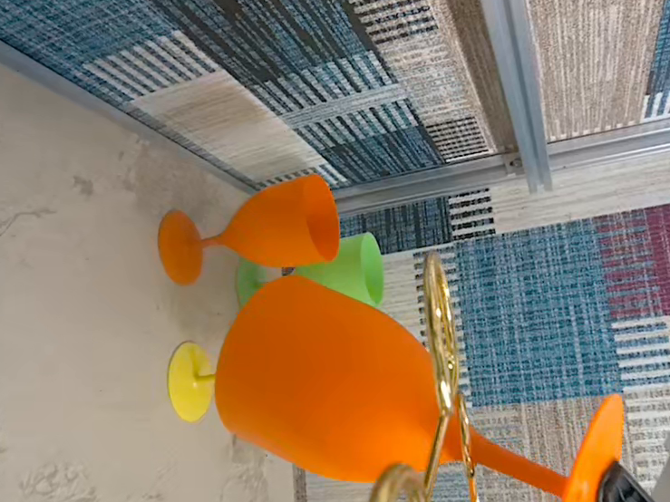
Input: How far away from the viewer does the surface at (x=209, y=351) sit?
Output: 684 millimetres
Input: Using depth, how far is the surface at (x=209, y=351) from the surface at (x=366, y=62)?
Output: 335 millimetres
Input: Depth of the surface at (x=366, y=62) from the viewer?
Output: 600 millimetres
Input: Given the surface at (x=82, y=286) and the surface at (x=575, y=275), return the one closer to the camera.
Output: the surface at (x=82, y=286)
Input: From the camera, how far is the surface at (x=639, y=254)?
Output: 752 millimetres
Input: How far does the surface at (x=43, y=156) lie from the point of view of this shot?
Output: 513 millimetres
Input: i need the depth for the surface at (x=6, y=207)
Output: 472 millimetres
